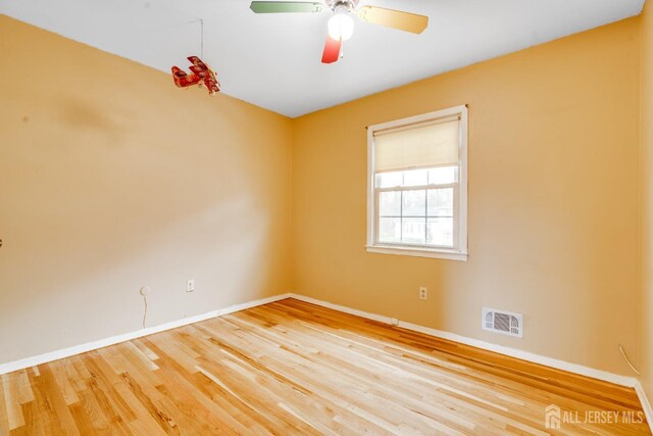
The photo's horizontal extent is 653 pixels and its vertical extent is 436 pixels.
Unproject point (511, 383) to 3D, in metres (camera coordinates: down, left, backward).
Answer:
(1.18, -1.32, -2.11)

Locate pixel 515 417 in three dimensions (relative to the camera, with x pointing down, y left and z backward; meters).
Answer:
(1.18, -1.12, -1.76)

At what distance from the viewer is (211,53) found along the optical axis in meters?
2.65

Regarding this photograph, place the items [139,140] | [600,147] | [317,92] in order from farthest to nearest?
[317,92], [139,140], [600,147]

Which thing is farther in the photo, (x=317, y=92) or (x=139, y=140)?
(x=317, y=92)

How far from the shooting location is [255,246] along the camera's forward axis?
3926mm

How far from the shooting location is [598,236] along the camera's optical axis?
7.22 ft

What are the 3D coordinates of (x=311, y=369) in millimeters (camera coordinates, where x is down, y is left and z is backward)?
(1175, 115, -2305)

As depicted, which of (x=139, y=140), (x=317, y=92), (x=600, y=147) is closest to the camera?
(x=600, y=147)

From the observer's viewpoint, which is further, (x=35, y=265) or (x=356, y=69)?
(x=356, y=69)

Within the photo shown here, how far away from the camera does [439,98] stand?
297 cm

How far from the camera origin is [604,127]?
2.19 meters

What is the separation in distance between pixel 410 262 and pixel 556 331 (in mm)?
1300

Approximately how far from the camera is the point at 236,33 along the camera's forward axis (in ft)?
7.75

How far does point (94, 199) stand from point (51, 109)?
2.51 feet

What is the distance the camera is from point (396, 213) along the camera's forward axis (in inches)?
132

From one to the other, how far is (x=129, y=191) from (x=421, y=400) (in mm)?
2995

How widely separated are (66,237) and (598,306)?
4.21 m

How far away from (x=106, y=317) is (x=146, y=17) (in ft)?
8.22

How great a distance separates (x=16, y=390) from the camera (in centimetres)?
197

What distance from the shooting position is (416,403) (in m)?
1.88

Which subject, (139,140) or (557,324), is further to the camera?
(139,140)

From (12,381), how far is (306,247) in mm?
2946
